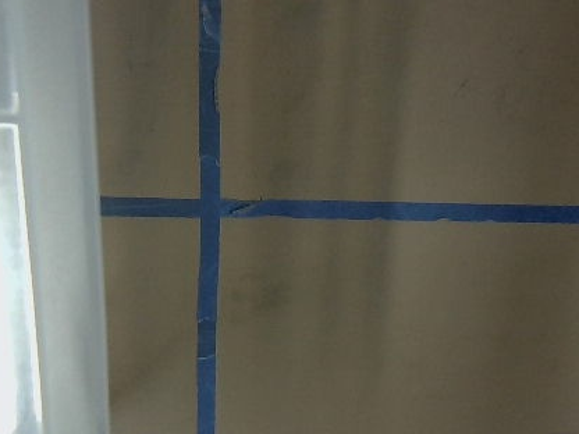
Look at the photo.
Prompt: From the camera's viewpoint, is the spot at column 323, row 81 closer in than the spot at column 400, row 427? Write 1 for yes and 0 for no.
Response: 1

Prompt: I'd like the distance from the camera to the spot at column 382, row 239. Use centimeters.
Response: Estimated at 33.9 centimeters.

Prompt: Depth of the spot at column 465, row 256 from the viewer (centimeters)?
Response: 34.7 centimeters.

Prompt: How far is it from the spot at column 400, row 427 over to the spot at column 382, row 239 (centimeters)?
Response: 11.7 centimeters or so.

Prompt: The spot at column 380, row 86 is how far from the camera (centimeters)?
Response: About 31.6 centimeters.

